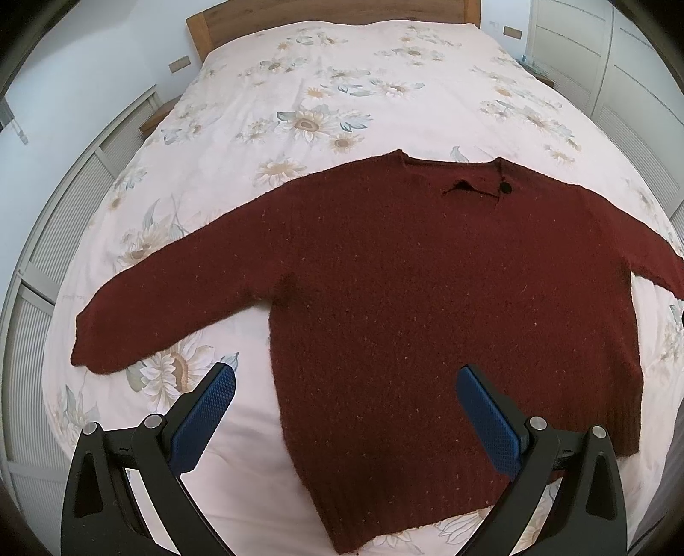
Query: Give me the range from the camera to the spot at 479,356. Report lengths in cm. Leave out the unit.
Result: 21.9
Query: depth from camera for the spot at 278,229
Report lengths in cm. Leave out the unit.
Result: 30.7
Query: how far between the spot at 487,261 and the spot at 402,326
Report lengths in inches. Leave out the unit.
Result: 5.0
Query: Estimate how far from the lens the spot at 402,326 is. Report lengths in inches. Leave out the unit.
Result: 9.5
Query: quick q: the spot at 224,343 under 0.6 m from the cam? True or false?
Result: true
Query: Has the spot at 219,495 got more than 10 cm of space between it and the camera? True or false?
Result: true
